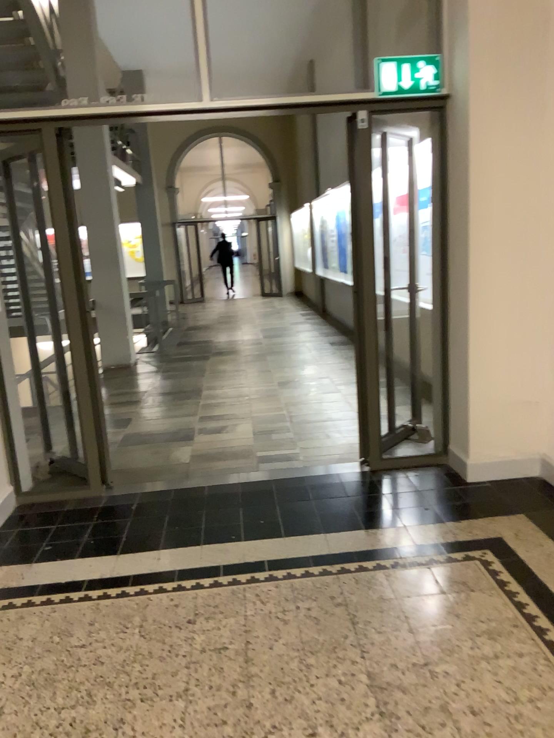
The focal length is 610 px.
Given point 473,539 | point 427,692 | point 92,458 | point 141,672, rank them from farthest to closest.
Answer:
1. point 92,458
2. point 473,539
3. point 141,672
4. point 427,692

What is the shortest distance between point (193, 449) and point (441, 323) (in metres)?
1.92

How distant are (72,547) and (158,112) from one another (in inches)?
91.8

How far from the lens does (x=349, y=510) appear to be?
3.25 metres

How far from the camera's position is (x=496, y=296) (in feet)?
11.0

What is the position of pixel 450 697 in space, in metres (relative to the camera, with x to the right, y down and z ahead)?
(0.54, 1.03, 1.90)

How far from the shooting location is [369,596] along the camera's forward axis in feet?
8.08

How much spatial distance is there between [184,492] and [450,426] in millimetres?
1609

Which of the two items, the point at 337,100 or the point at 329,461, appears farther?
the point at 329,461

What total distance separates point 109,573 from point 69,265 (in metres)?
1.75

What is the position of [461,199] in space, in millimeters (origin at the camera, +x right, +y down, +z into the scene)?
(971, -889, 3238)

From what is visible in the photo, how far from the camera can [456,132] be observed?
3.20 metres

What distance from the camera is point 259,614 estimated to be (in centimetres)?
241

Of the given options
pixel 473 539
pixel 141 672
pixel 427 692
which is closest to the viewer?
pixel 427 692

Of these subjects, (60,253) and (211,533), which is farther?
(60,253)

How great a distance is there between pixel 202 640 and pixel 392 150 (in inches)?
119

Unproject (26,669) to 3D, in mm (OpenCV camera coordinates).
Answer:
(-895, 1073, 2172)

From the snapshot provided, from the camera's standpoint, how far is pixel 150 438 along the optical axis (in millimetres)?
4668

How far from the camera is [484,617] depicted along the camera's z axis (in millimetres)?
2277

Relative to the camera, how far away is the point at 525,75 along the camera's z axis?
3164mm

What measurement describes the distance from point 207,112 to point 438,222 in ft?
4.99

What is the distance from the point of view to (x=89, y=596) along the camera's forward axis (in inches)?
103
